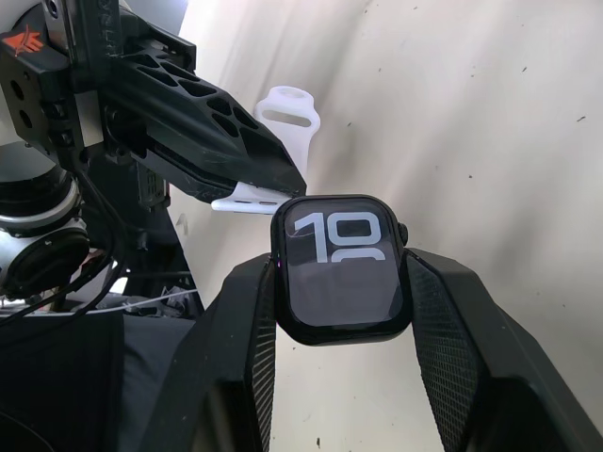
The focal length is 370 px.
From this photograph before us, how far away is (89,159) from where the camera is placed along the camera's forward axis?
0.14m

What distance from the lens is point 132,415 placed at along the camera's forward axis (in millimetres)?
545

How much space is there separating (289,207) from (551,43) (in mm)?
99

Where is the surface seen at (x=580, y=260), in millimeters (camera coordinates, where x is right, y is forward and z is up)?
(75, 97, -10)

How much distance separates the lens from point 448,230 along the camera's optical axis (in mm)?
131

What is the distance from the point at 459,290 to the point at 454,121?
89 millimetres

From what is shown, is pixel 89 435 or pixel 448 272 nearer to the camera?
pixel 448 272

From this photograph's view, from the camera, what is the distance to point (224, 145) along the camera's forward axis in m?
0.12

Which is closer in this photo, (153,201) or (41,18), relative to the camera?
(41,18)

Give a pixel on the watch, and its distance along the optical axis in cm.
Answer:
(341, 265), 9.6 cm

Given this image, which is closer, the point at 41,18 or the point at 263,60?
the point at 41,18

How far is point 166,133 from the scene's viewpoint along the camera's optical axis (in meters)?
0.12

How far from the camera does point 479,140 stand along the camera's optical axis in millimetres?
128

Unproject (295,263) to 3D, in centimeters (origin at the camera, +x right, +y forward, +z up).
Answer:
(-0.1, 9.7, -1.0)

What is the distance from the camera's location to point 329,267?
0.10m

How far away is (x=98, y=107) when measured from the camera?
0.13 metres

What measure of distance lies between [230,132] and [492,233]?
3.58 inches
